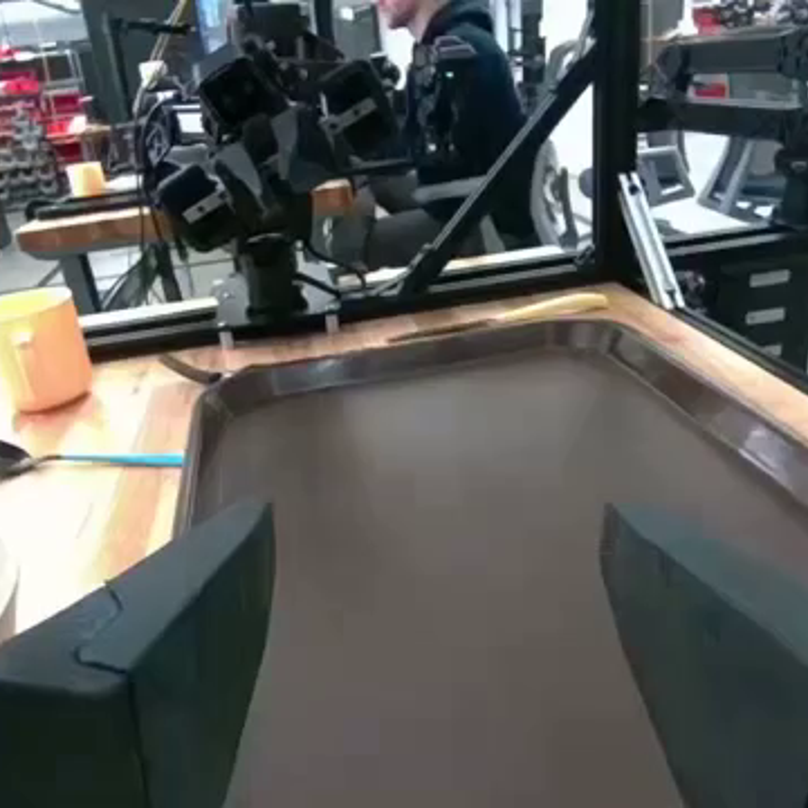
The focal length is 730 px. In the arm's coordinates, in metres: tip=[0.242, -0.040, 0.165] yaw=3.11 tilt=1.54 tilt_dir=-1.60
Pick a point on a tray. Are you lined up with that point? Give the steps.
Tray: at (441, 452)
Where the gripper would land if it went straight down: below the image
Gap right in the image ≈ 0.007 m
Gap up in the image ≈ 0.346 m
Image right, in the arm's axes = (cos(yaw), sin(yaw)) = (cos(3.11), sin(3.11)) = (-1.000, 0.032)
Image up, in the arm's axes = (-sin(yaw), cos(yaw)) = (-0.032, -1.000)
Move = gap right · image right + gap up · image up = 0.007 · (-1.000, 0.032) + 0.346 · (-0.032, -1.000) = (-0.018, -0.346) m
Goal = tip + move = (0.242, -0.040) + (-0.018, -0.346) = (0.224, -0.386) m
Length of the move = √((-0.018)² + (-0.346)²) = 0.346 m
Lined up (within 0.02 m)? 0.346 ≥ 0.02, so no
